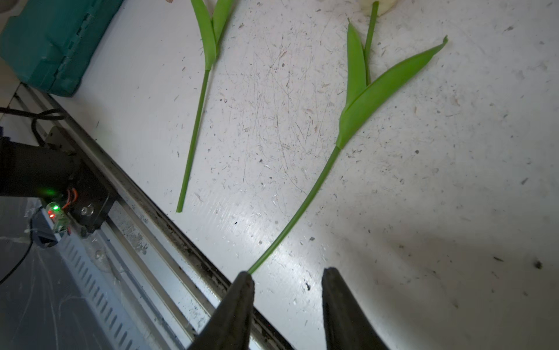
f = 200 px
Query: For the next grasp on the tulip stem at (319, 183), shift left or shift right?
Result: right
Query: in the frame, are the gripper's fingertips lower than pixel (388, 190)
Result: yes
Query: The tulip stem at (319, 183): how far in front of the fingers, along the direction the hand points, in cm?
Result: 9.5
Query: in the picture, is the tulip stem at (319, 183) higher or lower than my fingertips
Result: higher
